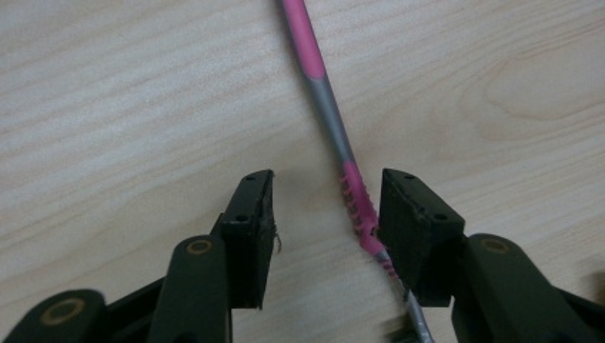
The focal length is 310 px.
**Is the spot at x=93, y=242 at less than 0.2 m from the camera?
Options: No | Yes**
Yes

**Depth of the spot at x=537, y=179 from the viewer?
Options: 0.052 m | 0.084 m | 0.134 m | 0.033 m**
0.134 m

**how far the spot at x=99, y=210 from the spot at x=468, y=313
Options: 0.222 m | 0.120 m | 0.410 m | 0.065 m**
0.120 m

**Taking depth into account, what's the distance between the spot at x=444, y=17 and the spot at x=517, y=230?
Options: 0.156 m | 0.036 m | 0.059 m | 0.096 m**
0.096 m

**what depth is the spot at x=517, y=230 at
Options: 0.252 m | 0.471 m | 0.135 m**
0.135 m

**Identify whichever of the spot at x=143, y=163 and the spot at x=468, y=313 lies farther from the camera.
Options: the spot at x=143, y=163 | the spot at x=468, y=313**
the spot at x=143, y=163

